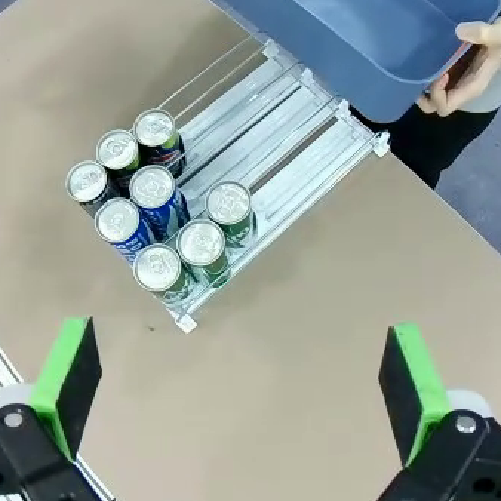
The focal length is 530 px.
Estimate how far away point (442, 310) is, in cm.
65.3
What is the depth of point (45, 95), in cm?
81.9
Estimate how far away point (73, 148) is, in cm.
77.9
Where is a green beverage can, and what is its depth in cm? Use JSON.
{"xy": [200, 242], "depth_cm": 56.7}
